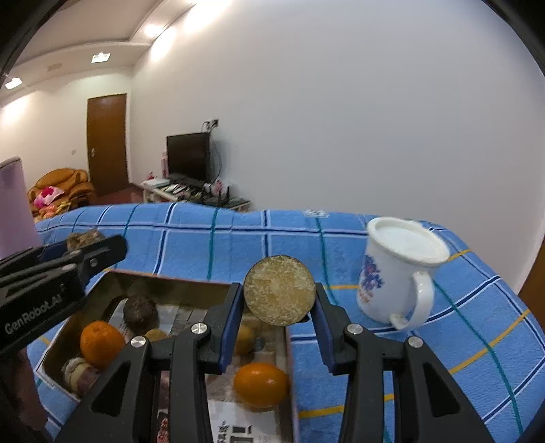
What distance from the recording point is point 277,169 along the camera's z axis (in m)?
1.370

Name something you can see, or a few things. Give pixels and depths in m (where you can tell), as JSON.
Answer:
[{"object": "white mug", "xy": [402, 273], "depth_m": 0.166}, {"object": "dark round fruit", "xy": [140, 314], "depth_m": 0.162}, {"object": "orange sofa", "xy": [63, 184]}, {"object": "metal tray", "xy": [164, 283], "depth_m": 0.189}, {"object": "cut brown fruit", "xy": [279, 290], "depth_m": 0.102}, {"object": "lilac cylinder", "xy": [14, 208]}]

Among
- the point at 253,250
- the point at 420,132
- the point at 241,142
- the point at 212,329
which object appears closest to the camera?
the point at 212,329

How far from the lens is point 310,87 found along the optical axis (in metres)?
1.020

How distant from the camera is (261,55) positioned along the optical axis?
43.46 inches

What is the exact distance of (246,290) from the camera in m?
0.102

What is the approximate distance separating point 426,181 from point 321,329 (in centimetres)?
108.9

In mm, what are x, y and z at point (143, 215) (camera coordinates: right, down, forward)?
(-217, -32, 297)

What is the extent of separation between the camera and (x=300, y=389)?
0.137 meters

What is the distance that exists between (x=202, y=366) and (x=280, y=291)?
0.174ft

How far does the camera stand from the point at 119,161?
124.77 inches

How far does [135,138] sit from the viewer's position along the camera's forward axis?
286.0 cm

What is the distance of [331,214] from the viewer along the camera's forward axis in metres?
0.320

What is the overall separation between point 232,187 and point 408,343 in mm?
1725

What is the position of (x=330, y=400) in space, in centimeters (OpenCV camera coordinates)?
(4.5, 13.3, 12.4)

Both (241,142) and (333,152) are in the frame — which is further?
(241,142)

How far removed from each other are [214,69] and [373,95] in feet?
4.632

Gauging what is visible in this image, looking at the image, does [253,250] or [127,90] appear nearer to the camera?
[253,250]
